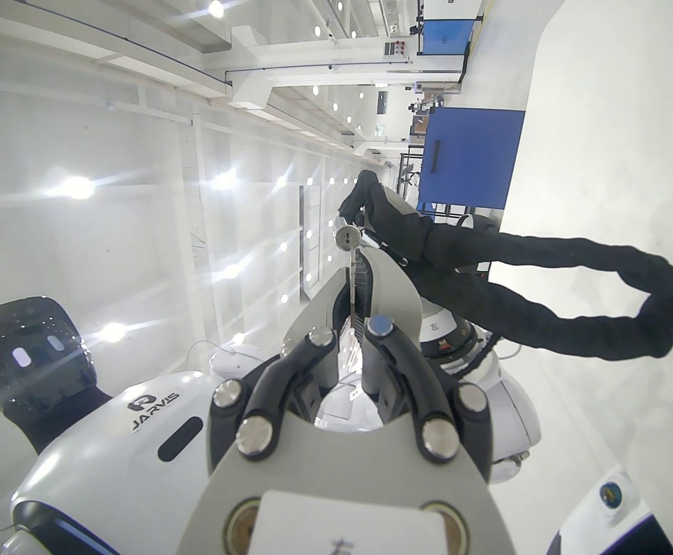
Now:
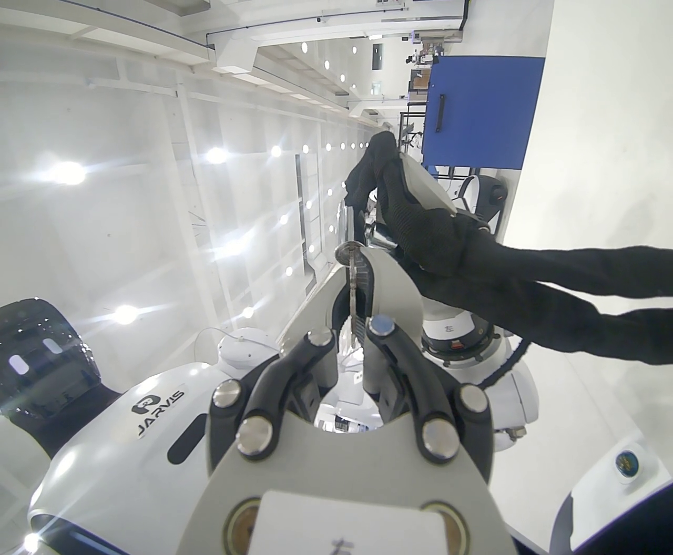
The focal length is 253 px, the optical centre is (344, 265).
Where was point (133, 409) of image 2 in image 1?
[129, 406]
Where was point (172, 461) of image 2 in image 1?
[162, 459]
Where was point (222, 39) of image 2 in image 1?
[239, 77]
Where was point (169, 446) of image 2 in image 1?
[160, 445]
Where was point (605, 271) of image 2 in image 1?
moved
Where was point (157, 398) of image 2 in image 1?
[153, 398]
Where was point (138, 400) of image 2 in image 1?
[134, 398]
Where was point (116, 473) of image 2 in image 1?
[107, 464]
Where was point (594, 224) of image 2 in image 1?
hidden
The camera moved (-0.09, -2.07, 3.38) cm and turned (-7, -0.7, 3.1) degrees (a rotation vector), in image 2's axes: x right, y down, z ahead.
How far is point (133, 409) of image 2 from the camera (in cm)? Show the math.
In image 1: (129, 406)
Lens distortion: too large to triangulate
Depth: about 29.6 cm
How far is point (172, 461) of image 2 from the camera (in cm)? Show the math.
In image 1: (162, 459)
Lens distortion: too large to triangulate
Depth: about 26.0 cm
